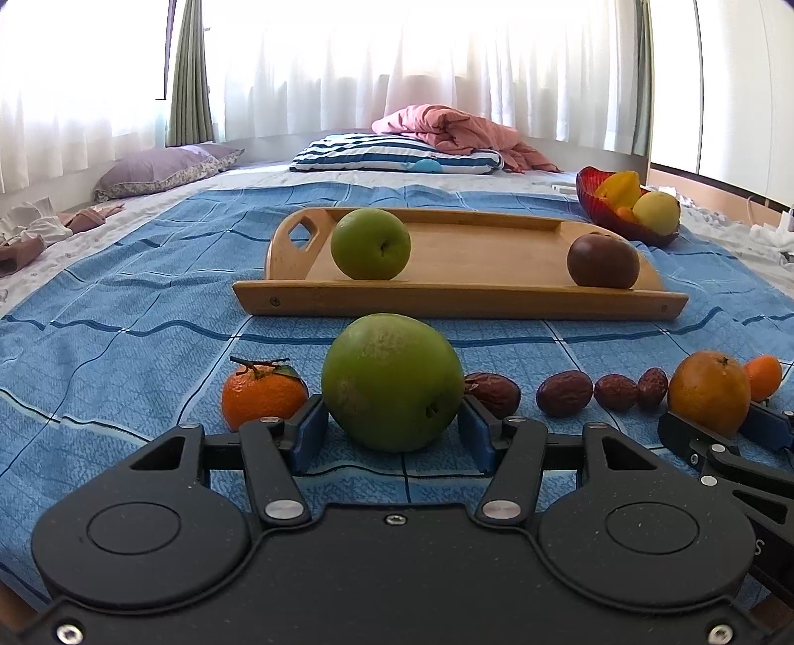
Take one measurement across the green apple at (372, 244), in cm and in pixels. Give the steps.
Real size ≈ 6.0 cm
Opposite edges: (330, 244), (411, 244)
Size in pixels = 411 - 330 = 81 px
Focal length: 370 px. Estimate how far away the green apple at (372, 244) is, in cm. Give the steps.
Depth = focal length × real size / size in pixels = 370 × 6.0 / 81 = 27.4 cm
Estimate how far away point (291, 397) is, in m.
0.145
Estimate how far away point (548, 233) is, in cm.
44.9
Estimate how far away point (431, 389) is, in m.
0.128
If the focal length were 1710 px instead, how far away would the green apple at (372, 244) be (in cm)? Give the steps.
Depth = focal length × real size / size in pixels = 1710 × 6.0 / 81 = 126.7 cm
